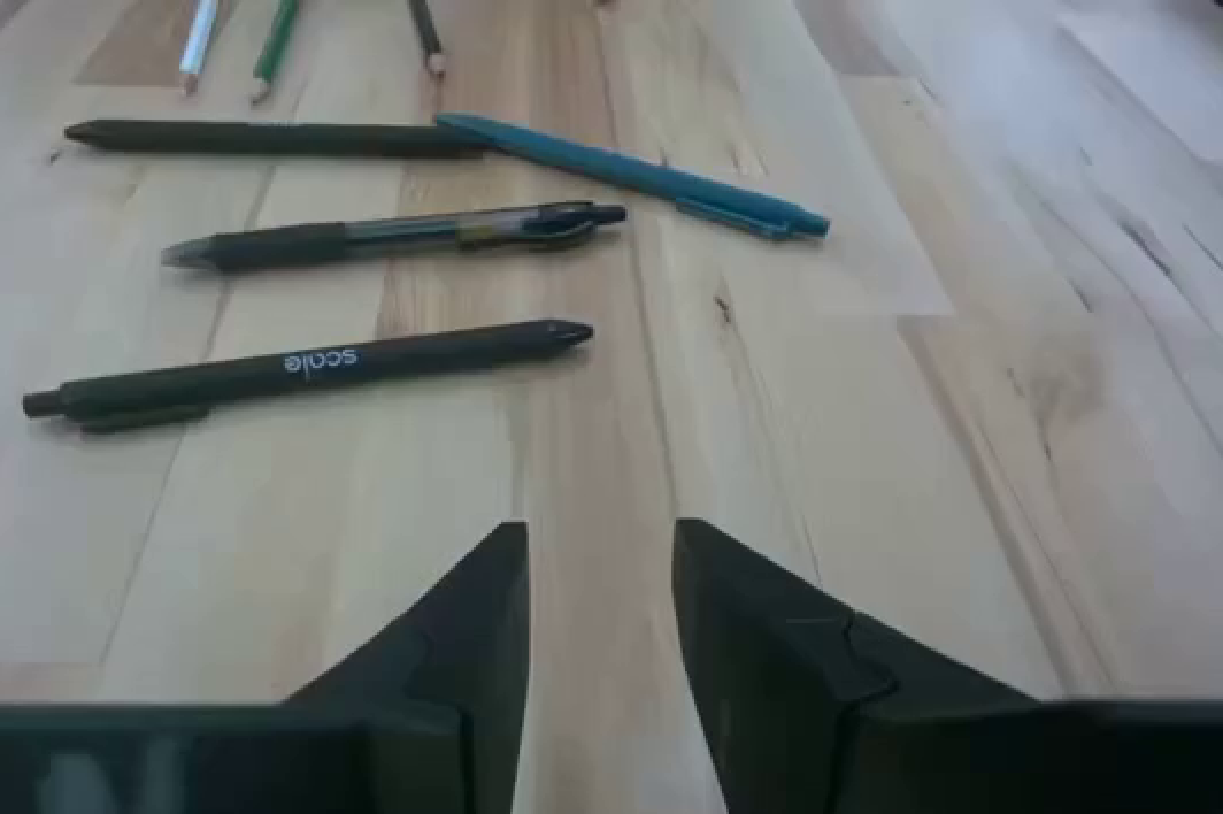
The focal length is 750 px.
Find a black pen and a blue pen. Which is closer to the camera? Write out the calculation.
Black pen: at (127, 401), depth ≈ 18.4 cm
Blue pen: at (709, 198), depth ≈ 25.0 cm
Compare the depths: 18.4 < 25.0
Answer: black pen
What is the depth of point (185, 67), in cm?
28.6
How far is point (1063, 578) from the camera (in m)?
0.173
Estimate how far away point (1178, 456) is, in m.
0.197
